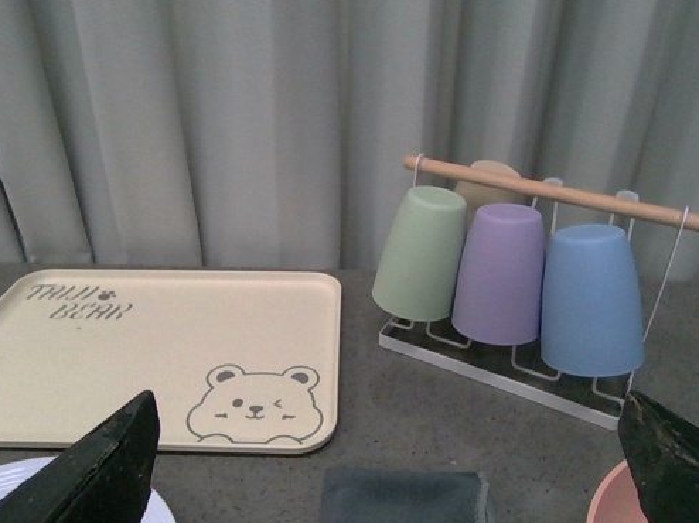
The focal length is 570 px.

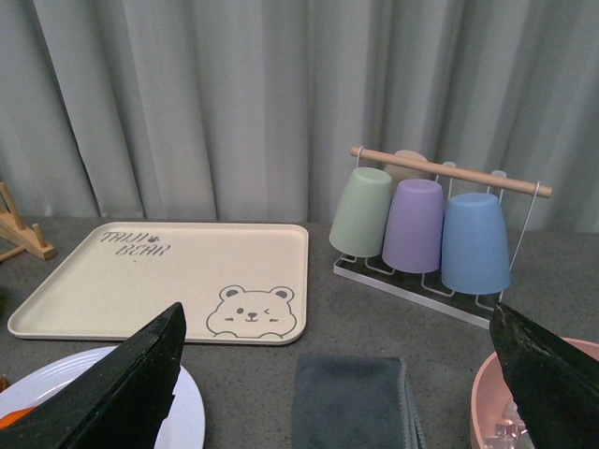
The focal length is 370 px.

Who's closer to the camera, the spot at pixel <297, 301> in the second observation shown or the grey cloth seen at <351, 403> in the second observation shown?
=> The grey cloth seen at <351, 403> in the second observation shown is closest.
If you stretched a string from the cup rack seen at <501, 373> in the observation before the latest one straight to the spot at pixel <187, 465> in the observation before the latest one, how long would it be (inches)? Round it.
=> Around 12 in.
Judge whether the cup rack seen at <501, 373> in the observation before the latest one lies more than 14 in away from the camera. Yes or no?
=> yes
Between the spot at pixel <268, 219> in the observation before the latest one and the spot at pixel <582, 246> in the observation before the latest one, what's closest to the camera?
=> The spot at pixel <582, 246> in the observation before the latest one is closest.
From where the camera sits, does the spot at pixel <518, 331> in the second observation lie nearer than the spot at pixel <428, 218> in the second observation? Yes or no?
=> yes
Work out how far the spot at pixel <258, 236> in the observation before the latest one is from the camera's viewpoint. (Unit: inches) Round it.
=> 27 in.
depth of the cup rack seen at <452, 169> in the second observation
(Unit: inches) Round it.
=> Maybe 19 in.
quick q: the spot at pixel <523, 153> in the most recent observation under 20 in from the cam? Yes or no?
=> no
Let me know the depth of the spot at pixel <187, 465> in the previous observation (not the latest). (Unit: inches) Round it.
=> Roughly 17 in.
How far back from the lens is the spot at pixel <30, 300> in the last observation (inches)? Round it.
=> It's about 20 in away.
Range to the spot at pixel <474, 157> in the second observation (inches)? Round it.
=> Around 26 in.
